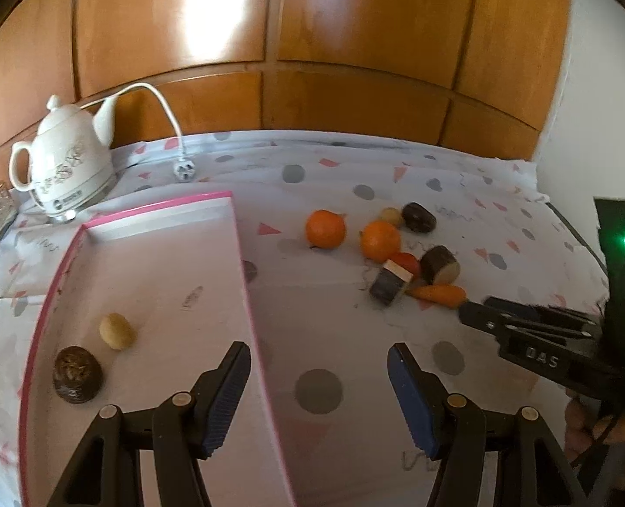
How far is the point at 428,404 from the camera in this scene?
67 millimetres

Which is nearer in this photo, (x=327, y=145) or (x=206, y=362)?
(x=206, y=362)

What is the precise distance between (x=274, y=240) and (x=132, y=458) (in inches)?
8.79

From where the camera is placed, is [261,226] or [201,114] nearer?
[261,226]

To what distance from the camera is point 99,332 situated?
0.158 m

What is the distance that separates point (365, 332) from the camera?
0.191m

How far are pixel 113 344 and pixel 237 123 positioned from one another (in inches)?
16.66

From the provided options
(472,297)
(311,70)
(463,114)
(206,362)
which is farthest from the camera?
(463,114)

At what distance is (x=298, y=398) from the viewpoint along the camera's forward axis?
14.8 centimetres

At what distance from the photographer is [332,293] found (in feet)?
0.712

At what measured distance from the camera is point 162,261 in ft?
0.727

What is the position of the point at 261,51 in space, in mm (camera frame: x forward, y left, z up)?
(357, 88, 349)

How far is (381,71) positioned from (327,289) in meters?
0.441

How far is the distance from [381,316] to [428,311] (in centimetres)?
4.7

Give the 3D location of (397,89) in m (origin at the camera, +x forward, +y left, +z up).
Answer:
(0.438, -0.163, 0.329)

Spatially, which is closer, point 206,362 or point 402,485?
point 402,485

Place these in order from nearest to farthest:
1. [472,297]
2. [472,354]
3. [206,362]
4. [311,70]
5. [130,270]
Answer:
[206,362]
[472,354]
[130,270]
[472,297]
[311,70]

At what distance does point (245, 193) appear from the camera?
314 mm

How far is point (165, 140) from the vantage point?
0.389m

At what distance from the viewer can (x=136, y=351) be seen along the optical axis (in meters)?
0.154

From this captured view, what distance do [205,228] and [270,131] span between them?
26.9 cm

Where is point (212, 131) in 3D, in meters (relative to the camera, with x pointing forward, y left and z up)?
(0.435, 0.184, 0.230)

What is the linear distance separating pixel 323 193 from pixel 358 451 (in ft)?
0.964
